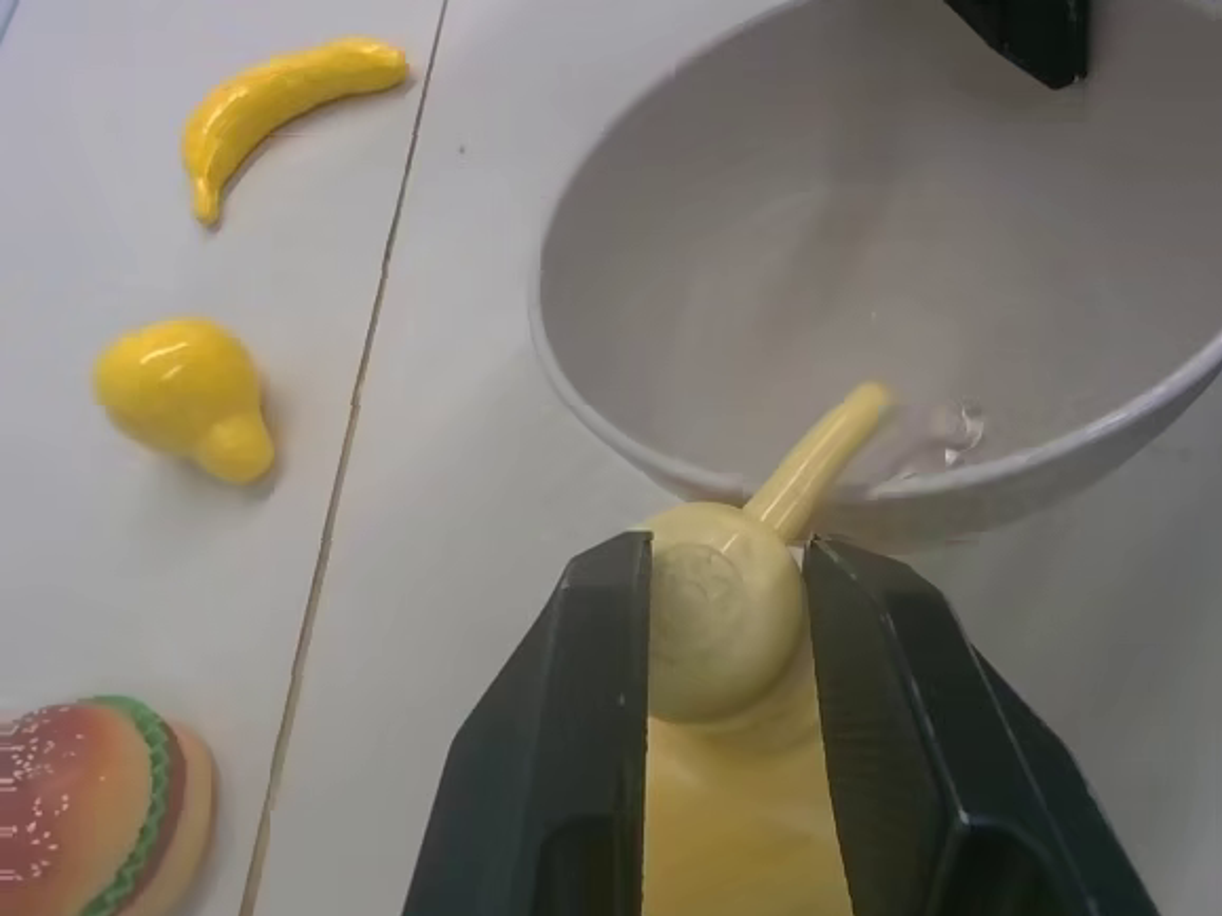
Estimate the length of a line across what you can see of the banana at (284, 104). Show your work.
Actual span: about 11.5 cm
Opposite edges: (188, 176), (370, 40)
Apparent span = sqrt((370 - 188)^2 + (176 - 40)^2) = 227 px
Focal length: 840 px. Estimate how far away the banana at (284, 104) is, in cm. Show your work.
Depth = focal length * actual span / apparent span = 840 * 11.5 / 227 = 42.6 cm
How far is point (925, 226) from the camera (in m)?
0.198
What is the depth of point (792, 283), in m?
0.205
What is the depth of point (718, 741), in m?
0.105
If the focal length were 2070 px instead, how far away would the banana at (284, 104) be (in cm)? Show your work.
Depth = focal length * actual span / apparent span = 2070 * 11.5 / 227 = 104.9 cm
